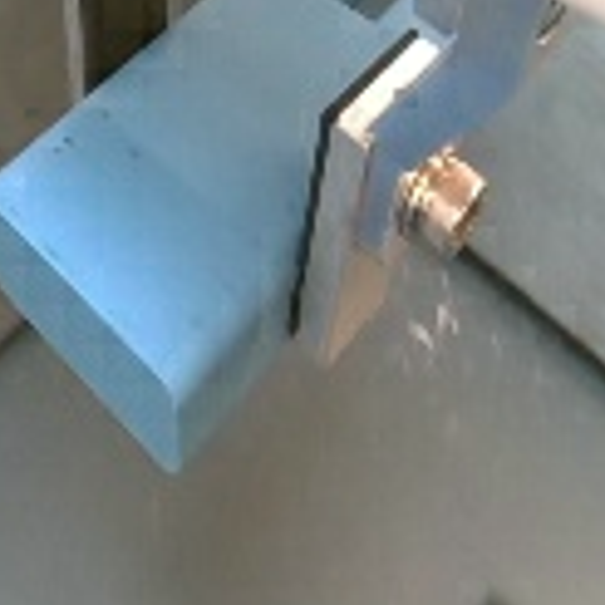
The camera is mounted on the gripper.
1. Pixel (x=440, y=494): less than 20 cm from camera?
No
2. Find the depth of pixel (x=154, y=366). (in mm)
About 118 mm from the camera.
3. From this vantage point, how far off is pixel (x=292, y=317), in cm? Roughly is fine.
14 cm or so.
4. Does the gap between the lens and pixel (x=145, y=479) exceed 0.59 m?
No
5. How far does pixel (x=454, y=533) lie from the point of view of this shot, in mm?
Looks like 331 mm.
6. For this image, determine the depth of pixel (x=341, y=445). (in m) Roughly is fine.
Depth: 0.34 m.
